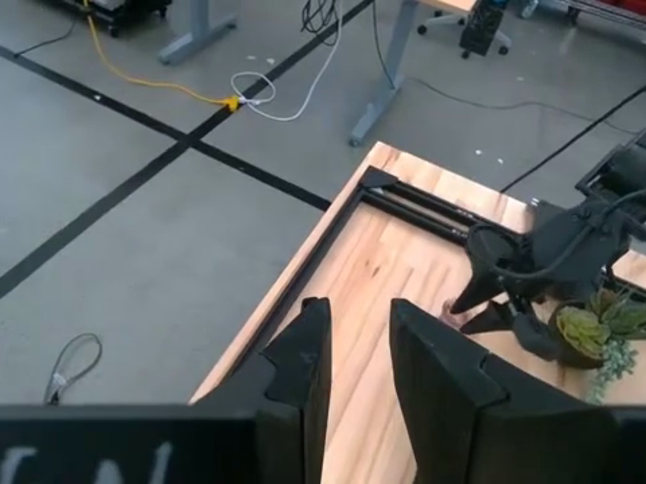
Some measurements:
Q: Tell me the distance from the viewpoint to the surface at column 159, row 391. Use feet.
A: roughly 4.4 feet
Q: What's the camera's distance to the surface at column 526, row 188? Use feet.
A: roughly 7.6 feet
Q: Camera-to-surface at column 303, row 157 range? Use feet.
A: roughly 7.1 feet
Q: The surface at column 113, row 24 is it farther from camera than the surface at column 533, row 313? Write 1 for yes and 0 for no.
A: 1
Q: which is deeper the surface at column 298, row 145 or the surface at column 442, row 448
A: the surface at column 298, row 145
